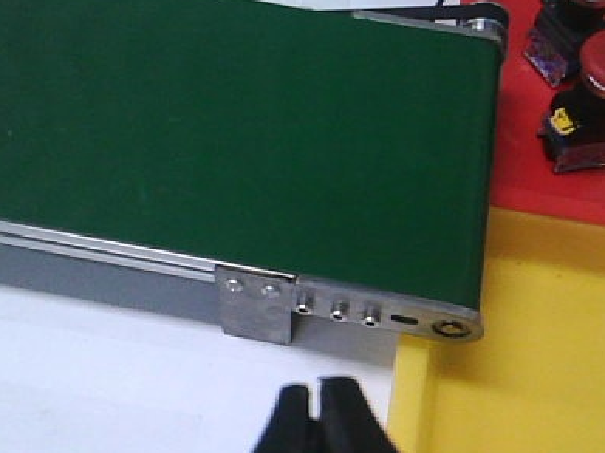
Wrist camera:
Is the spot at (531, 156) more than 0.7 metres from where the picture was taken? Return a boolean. False
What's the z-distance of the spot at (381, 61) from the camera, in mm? That's 373 millimetres.
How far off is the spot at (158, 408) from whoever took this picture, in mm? Somewhere near 356 millimetres.
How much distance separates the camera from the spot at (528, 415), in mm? 358 millimetres from the camera.
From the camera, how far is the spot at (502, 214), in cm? Depth: 38.2 centimetres.
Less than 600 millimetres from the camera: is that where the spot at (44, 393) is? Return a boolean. True
